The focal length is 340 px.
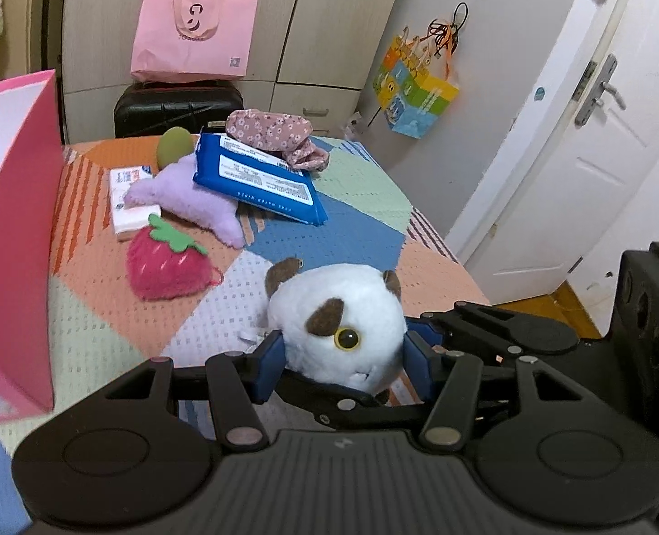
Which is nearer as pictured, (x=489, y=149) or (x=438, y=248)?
(x=438, y=248)

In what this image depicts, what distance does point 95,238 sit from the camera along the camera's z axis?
0.233 meters

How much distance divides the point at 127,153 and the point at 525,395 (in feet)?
1.329

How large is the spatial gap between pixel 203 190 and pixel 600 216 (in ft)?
4.652

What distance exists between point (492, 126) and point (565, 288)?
45.43 inches

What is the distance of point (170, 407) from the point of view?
0.241ft

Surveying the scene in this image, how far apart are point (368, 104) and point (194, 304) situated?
3.747ft

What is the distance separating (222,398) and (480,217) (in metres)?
0.904

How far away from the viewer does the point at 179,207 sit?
0.249 metres

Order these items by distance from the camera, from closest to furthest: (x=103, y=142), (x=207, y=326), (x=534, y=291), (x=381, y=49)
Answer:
1. (x=207, y=326)
2. (x=103, y=142)
3. (x=381, y=49)
4. (x=534, y=291)

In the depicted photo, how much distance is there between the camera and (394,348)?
140 millimetres

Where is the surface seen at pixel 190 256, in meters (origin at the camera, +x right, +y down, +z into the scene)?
(-0.092, -0.007, 0.211)

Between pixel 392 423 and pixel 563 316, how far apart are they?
1699 mm

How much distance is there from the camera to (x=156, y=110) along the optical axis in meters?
0.692

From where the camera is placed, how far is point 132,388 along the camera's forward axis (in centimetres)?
7.7

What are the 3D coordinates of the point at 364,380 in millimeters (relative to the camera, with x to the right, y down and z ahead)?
(15, 49, 139)

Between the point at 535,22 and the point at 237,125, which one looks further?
the point at 535,22

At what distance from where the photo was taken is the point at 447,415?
0.223 ft

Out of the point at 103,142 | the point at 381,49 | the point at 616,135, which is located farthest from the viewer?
the point at 381,49

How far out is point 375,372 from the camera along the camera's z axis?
13.9cm

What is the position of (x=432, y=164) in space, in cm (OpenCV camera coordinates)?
(28.9, -29.0, 89.5)

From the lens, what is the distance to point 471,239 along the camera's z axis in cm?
91.7

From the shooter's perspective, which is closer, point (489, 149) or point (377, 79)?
point (489, 149)
